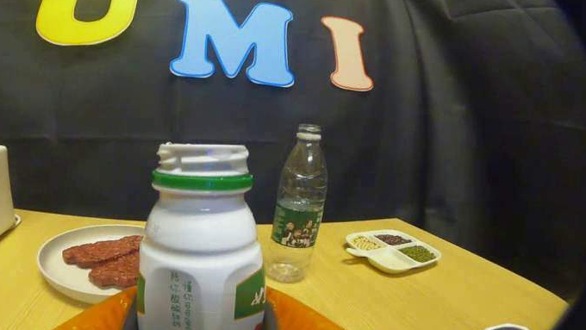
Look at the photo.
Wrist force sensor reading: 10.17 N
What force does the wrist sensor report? 10.17 N
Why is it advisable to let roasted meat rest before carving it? Resting allows the meat to retain more of its juices when it is carved.
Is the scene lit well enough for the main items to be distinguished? Yes, adequately lit
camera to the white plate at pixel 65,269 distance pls 200 mm
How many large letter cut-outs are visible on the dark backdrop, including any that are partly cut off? There are three large letter cut-outs visible.
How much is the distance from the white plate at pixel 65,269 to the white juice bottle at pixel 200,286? 242 mm
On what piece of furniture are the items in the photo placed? Table
